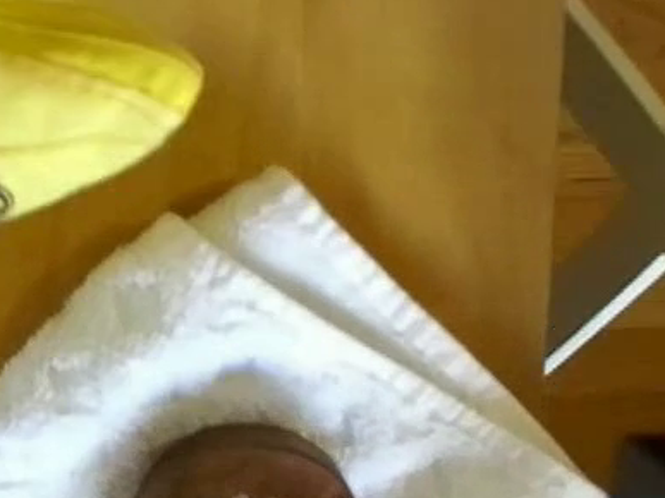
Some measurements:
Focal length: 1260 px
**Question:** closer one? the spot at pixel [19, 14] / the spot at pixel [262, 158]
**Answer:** The spot at pixel [19, 14] and the spot at pixel [262, 158] differ in depth, and the closer of them is the spot at pixel [19, 14].

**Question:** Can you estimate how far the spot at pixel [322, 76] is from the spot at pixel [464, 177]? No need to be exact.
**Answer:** Measured point to point, the spot at pixel [464, 177] and the spot at pixel [322, 76] are 4 centimetres apart.

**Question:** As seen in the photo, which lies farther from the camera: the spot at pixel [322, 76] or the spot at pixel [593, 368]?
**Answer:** Comparing the spot at pixel [593, 368] and the spot at pixel [322, 76], the more distant object is the spot at pixel [593, 368].

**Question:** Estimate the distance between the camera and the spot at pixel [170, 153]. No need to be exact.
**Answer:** The estimated depth of the spot at pixel [170, 153] from the camera is 29 centimetres.

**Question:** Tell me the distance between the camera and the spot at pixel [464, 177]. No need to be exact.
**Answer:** Along the camera's viewing axis, the spot at pixel [464, 177] is 31 centimetres out.

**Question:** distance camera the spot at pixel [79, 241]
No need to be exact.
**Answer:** From the viewpoint of this photo, the spot at pixel [79, 241] is 29 centimetres away.

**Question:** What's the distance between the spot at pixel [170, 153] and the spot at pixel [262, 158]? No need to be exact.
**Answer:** Between the spot at pixel [170, 153] and the spot at pixel [262, 158], the distance is 2 centimetres.

